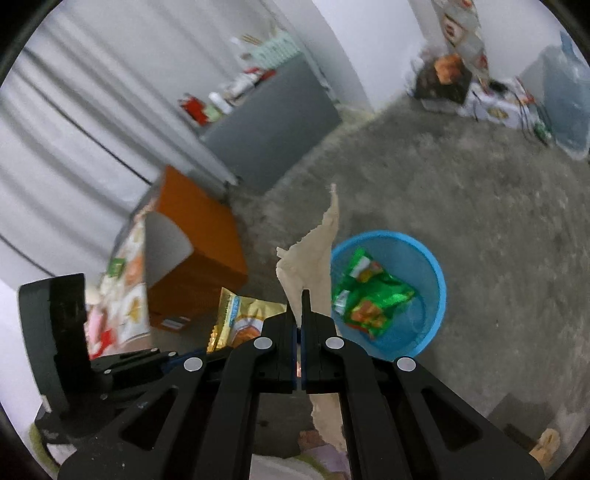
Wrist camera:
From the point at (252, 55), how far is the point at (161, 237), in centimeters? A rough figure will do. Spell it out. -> Seventy-eight centimetres
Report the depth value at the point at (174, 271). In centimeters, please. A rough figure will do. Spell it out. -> Sixty-one centimetres
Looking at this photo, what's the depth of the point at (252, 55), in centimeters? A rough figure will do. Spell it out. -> Sixty-seven centimetres
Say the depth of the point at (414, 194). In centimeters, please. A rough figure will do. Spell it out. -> Sixty-two centimetres
